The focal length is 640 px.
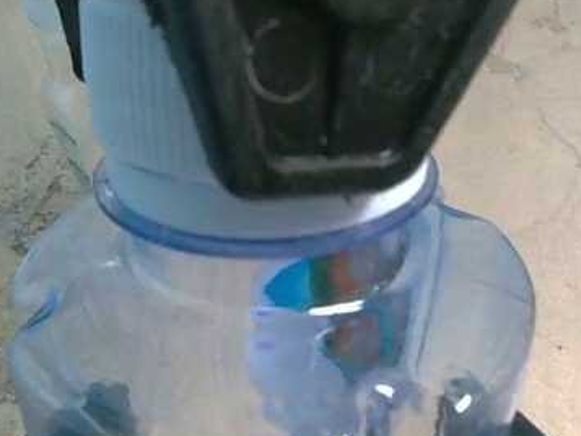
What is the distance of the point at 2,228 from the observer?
0.40 m

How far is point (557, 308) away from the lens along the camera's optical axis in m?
0.32

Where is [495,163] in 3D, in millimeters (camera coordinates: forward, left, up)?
(390, -125, 34)

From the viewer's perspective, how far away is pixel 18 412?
0.31 meters

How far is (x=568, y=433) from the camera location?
274 millimetres

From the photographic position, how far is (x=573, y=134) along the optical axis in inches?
15.71

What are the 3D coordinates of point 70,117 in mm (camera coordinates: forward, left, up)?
(313, 110, 50)

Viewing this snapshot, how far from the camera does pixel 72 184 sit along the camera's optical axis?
424 millimetres

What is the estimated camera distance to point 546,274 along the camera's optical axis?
330 millimetres

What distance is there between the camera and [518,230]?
1.154 feet

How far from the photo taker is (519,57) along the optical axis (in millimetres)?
463
